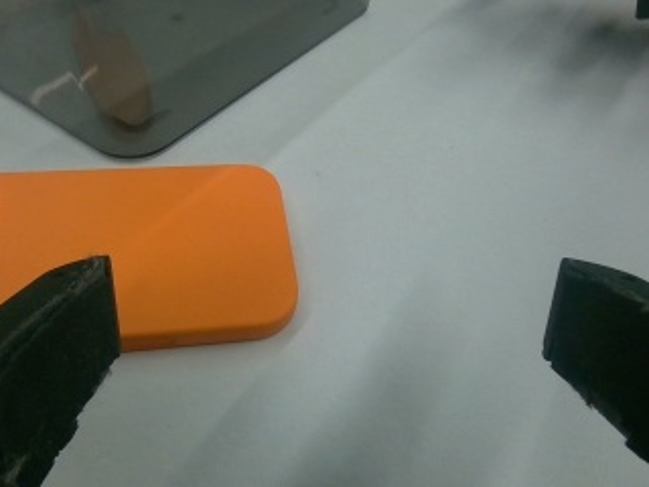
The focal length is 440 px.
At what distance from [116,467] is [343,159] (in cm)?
15.2

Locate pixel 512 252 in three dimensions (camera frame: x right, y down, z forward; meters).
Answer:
(0.077, 0.004, 0.189)

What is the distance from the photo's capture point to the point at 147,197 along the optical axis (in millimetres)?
163

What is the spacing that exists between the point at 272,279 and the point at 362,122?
0.373ft

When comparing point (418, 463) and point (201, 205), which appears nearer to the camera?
point (418, 463)

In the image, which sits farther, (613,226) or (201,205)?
(613,226)

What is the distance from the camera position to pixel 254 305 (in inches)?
5.64

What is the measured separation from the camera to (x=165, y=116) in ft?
0.682

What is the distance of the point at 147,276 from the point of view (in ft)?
0.469

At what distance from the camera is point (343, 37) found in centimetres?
28.1

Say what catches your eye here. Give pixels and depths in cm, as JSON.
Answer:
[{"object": "box", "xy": [136, 61], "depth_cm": 23.4}, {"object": "phone case", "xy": [145, 252], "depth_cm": 14.9}]

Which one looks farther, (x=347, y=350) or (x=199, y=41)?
(x=199, y=41)

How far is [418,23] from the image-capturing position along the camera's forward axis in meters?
0.306

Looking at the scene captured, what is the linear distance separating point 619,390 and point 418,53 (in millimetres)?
249

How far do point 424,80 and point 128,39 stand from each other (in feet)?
0.572

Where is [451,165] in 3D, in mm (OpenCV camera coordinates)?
(61, -38, 218)

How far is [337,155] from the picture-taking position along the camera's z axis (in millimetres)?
211

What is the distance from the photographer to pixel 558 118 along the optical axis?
0.254m
